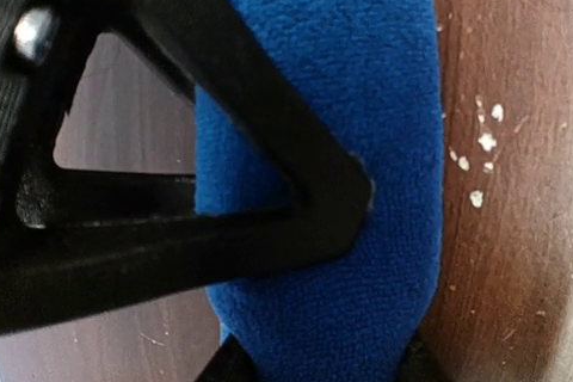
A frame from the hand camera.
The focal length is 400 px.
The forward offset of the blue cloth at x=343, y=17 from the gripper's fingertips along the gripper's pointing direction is 0.7 cm.
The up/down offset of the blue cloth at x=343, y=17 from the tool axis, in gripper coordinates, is 7.8 cm up.
